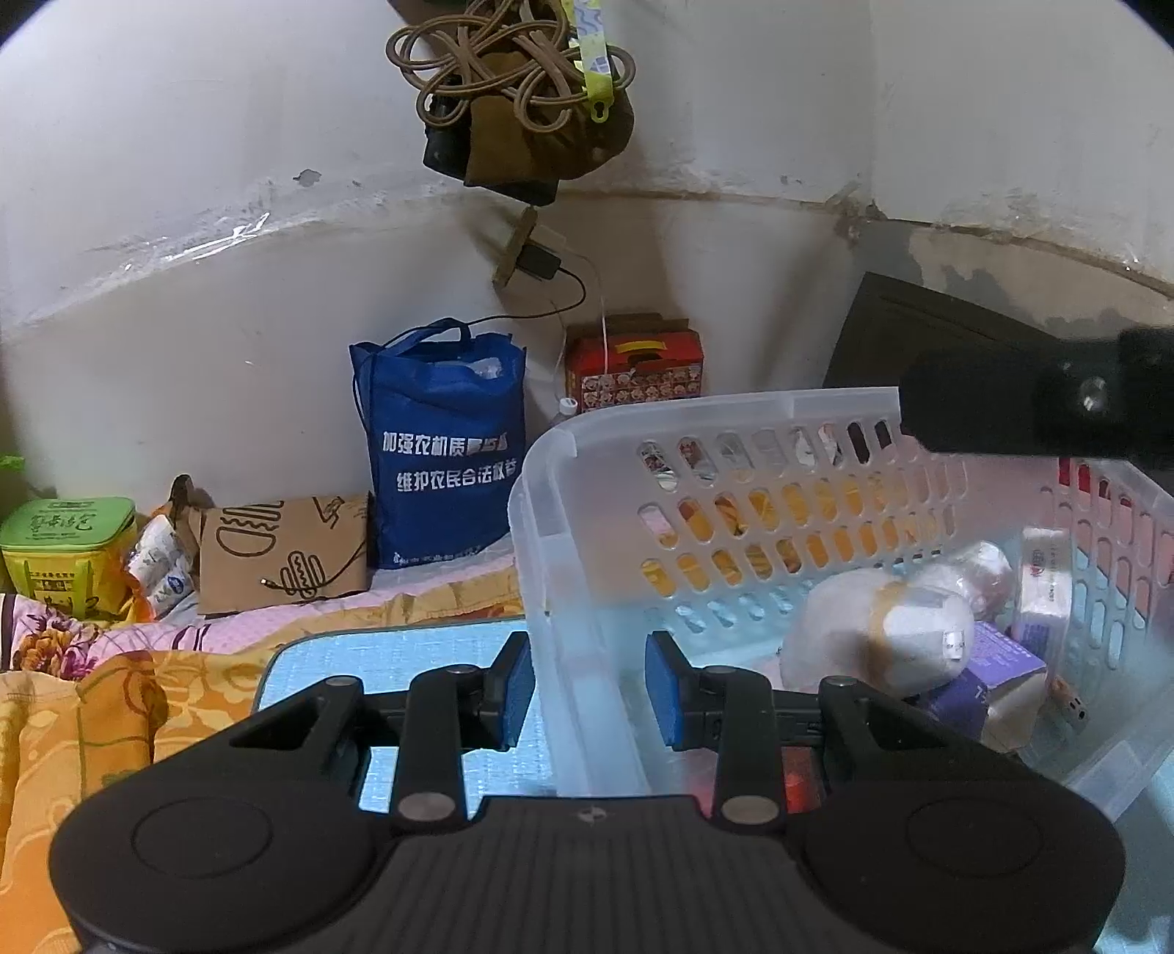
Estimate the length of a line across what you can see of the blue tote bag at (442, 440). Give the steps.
Physical size ≈ 24.4 cm
Endpoints: (368, 451), (525, 429)
Size in pixels = sqrt((525 - 368)^2 + (451 - 429)^2) = 159 px
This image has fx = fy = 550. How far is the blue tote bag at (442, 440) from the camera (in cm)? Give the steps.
Distance = focal length * physical size / size in pixels = 550 * 24.4 / 159 = 84.4 cm
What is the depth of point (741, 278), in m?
1.01
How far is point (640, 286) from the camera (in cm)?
94.0
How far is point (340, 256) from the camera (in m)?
0.70
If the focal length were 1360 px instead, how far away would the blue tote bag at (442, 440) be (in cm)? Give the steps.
Distance = focal length * physical size / size in pixels = 1360 * 24.4 / 159 = 208.7 cm
